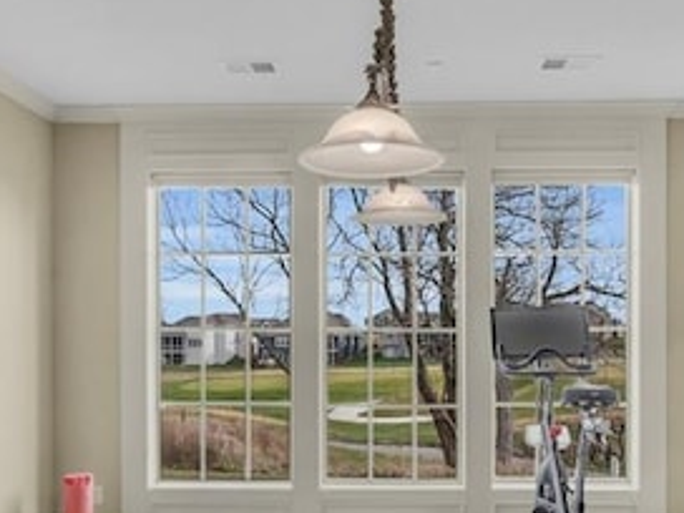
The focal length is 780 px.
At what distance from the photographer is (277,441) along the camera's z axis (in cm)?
548

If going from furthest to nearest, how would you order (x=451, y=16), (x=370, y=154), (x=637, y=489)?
(x=637, y=489) > (x=451, y=16) > (x=370, y=154)

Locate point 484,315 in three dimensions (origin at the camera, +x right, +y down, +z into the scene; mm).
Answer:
(980, 416, 5276)

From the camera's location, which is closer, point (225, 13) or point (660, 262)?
point (225, 13)

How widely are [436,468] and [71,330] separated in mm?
2741

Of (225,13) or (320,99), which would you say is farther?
(320,99)

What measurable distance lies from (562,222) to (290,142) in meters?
1.97

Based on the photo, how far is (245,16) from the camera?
3.90m

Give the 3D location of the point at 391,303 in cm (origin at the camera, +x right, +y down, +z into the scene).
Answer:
(36, 34, 551)

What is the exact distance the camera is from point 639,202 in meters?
5.29

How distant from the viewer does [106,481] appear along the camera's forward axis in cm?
539

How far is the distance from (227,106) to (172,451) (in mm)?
2462

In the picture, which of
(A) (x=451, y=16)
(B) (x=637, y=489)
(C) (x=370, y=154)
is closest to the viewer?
(C) (x=370, y=154)

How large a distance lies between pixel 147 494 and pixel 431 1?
372 cm

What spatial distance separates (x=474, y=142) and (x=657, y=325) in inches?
69.6

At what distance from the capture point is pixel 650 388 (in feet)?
16.9

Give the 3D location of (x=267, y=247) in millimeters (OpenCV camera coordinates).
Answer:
(-519, -44, 5595)

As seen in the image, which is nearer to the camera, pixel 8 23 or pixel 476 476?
pixel 8 23

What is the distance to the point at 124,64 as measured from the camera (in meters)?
4.66

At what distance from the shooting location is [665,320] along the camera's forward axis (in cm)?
518

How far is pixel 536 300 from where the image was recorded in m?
5.41

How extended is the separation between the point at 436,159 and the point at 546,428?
1889mm

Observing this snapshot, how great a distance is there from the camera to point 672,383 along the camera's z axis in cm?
515
